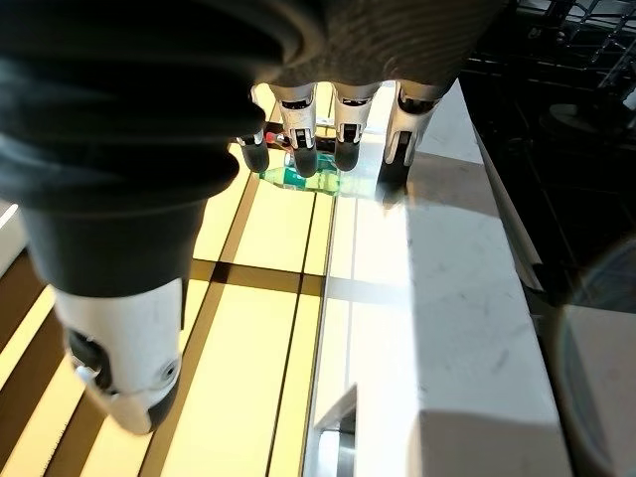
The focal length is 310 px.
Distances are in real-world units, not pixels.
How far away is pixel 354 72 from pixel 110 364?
0.303 feet

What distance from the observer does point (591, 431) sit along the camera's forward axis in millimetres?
96

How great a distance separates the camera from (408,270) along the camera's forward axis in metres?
0.097

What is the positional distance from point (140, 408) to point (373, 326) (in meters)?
0.077

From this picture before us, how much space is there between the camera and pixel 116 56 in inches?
1.75

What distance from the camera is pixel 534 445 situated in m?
0.073

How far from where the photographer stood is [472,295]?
9.1 centimetres

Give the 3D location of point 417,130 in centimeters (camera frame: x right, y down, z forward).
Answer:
(3.8, -4.1, 10.6)

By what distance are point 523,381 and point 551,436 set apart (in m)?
0.013

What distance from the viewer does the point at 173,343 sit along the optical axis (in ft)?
0.258

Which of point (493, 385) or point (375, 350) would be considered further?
point (375, 350)

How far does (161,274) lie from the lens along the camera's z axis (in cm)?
6.6

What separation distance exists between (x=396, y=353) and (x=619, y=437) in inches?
2.98

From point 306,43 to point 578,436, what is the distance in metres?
0.133

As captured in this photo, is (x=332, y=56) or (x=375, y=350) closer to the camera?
(x=332, y=56)

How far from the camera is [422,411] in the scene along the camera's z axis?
0.076 metres

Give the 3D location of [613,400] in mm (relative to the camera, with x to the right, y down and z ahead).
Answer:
(101, 48, 100)

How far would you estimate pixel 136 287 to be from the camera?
0.210 feet

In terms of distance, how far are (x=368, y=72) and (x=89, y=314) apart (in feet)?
0.283

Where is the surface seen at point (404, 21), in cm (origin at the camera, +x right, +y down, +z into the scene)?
(2.1, -4.9, 6.6)
